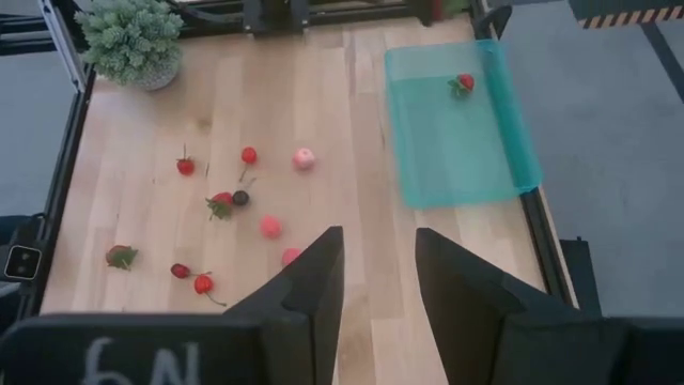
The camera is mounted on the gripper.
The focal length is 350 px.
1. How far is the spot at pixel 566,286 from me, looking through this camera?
45.8 centimeters
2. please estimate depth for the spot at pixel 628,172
142.4 centimeters
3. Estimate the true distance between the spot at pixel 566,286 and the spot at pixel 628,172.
133.4 centimeters
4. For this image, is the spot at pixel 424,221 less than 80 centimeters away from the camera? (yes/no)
yes
